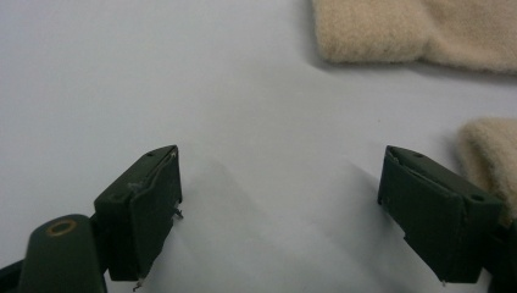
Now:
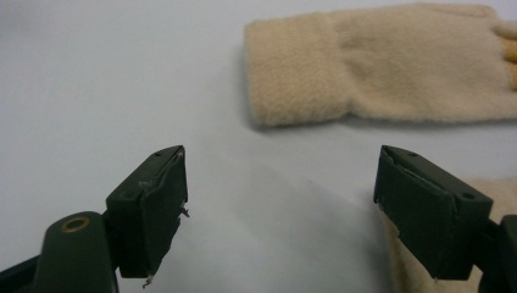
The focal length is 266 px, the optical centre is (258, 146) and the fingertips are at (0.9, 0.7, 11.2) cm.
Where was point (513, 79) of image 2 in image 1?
out of view
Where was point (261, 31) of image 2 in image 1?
out of view
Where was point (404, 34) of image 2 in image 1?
out of view
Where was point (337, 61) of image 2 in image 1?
[414, 0]
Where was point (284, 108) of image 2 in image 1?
[358, 39]
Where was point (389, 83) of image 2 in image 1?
[471, 27]
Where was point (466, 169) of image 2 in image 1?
out of view
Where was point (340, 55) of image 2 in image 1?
out of view
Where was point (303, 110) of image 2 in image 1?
[377, 44]
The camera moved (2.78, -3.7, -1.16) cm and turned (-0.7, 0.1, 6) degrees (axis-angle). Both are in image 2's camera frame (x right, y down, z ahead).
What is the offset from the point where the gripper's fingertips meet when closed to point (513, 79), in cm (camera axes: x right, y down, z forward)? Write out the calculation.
Same point in image 1: out of view, so can't triangulate
Depth ~ 14.0 cm
Right of the camera ~ 13.6 cm
Down from the camera ~ -3.5 cm
Offset = (right, down, depth) - fingertips = (13.6, -3.5, 14.0) - (0.9, 0.7, 11.2) = (12.7, -4.2, 2.8) cm
Between the fingers? no
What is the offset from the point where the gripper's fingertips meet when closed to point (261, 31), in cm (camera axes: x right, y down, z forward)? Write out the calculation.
Same point in image 1: out of view, so can't triangulate
Depth ~ 15.9 cm
Right of the camera = (x - centre x) * depth / focal length = (261 - 258) * 15.9 / 266 = 0.2 cm
Down from the camera = (y - centre y) * depth / focal length = (31 - 146) * 15.9 / 266 = -6.9 cm
Offset = (right, down, depth) - fingertips = (0.2, -6.9, 15.9) - (0.9, 0.7, 11.2) = (-0.7, -7.6, 4.7) cm
Between the fingers? no
